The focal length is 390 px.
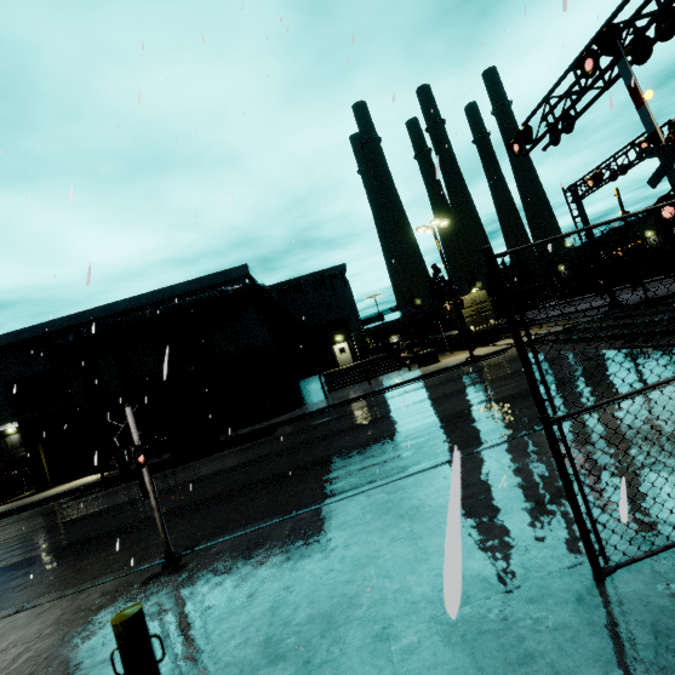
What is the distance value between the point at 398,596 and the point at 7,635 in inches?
254

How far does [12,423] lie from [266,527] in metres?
29.3

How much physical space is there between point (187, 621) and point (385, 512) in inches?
117

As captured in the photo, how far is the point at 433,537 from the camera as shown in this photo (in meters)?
4.96

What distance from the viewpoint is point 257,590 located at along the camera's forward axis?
5141 mm

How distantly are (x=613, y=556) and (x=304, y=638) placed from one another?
3077 millimetres

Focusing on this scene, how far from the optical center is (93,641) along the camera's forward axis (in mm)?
5282

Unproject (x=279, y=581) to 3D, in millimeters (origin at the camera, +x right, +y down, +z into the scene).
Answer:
(-745, 3188, 5196)

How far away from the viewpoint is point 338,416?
770 inches

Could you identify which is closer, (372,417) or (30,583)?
(30,583)

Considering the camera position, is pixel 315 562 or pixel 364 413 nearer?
pixel 315 562

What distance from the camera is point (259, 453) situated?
16.3 metres

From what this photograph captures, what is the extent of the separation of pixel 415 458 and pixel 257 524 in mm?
3785

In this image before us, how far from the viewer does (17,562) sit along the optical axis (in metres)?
11.7

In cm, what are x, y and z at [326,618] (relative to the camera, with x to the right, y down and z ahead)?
(-10, 293, 412)

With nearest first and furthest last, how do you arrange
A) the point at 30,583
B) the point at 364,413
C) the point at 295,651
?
the point at 295,651
the point at 30,583
the point at 364,413

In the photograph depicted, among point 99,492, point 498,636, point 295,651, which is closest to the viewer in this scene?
point 498,636

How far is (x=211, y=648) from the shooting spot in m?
4.29

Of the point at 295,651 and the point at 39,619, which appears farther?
the point at 39,619

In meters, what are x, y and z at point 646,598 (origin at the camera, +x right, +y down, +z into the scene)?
(2.46, 2.07, 3.01)

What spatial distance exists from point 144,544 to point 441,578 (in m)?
8.09

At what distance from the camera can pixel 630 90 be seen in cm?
851

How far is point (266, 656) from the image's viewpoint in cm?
388
